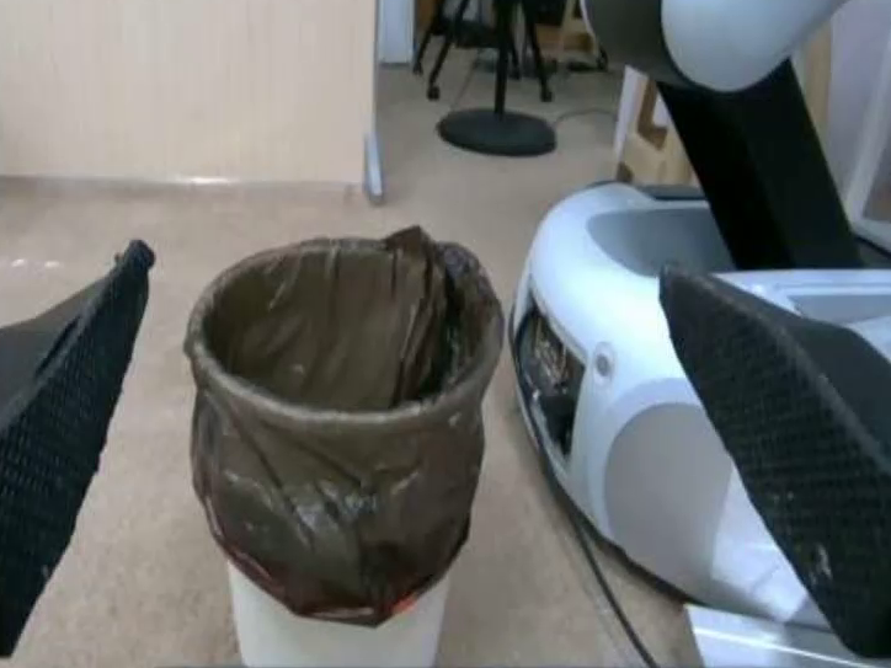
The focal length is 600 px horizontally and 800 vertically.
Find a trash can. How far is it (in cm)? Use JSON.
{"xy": [346, 354], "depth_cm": 62.1}
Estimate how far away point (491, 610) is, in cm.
60.9
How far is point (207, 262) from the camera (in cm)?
121.7
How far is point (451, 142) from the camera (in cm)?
200.2
